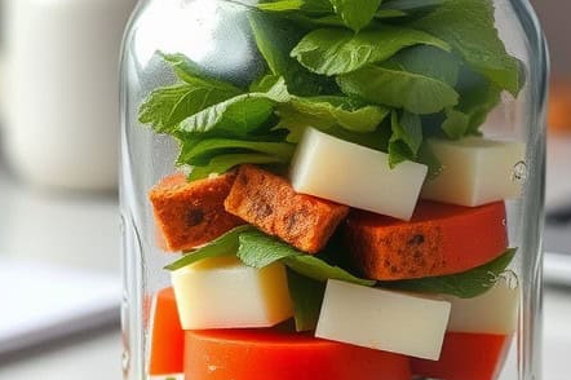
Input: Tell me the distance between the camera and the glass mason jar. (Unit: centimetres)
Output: 57.4
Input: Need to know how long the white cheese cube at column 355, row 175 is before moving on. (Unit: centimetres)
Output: 2.5
